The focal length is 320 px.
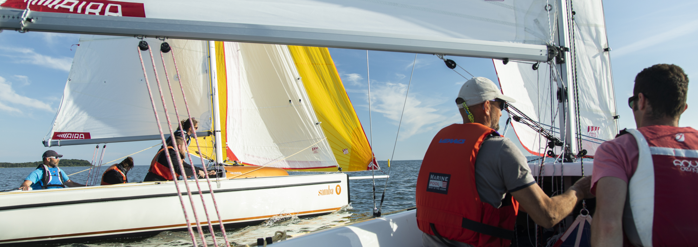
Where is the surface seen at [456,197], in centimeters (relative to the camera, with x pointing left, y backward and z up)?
(-39, -116, -27)

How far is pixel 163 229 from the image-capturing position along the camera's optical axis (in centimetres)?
416

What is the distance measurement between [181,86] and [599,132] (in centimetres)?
736

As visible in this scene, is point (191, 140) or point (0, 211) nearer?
point (0, 211)

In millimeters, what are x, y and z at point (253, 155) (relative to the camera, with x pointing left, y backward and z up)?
(2160, -7301, -732)

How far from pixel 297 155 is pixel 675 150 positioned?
23.1 ft

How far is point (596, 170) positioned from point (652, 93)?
28 cm

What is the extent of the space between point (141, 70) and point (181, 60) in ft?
2.67

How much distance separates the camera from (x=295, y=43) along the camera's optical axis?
1.43 meters

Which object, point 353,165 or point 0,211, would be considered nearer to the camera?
point 0,211

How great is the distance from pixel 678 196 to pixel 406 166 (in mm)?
50133

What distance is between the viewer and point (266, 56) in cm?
739

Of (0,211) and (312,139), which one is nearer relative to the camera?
(0,211)

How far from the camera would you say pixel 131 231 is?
396cm

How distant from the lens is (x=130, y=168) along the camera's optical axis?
5.32m

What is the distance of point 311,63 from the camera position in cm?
771

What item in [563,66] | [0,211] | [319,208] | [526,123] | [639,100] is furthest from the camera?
[319,208]

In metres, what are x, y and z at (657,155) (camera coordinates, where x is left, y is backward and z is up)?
(-0.80, -0.83, -0.08)

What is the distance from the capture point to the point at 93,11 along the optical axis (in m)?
1.23

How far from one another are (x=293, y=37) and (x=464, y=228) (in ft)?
3.35

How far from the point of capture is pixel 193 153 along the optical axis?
800 centimetres

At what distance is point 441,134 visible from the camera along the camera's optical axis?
4.42ft

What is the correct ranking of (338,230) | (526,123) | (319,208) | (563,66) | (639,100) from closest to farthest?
(639,100) < (338,230) < (563,66) < (526,123) < (319,208)
